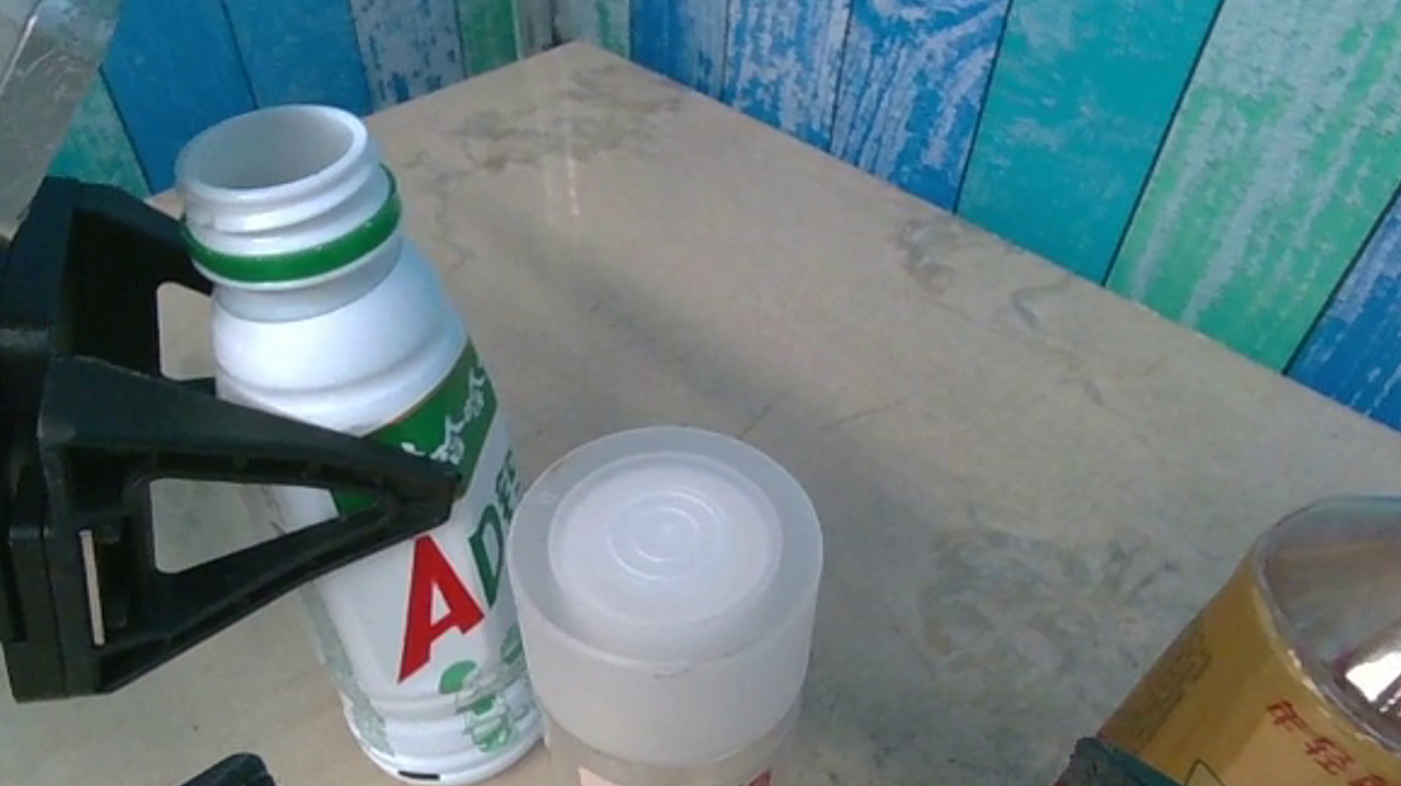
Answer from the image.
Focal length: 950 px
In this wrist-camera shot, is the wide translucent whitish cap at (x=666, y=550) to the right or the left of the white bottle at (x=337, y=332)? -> Right
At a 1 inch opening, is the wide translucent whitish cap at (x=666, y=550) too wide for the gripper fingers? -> Yes
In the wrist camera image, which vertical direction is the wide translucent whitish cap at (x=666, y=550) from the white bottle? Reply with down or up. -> Down
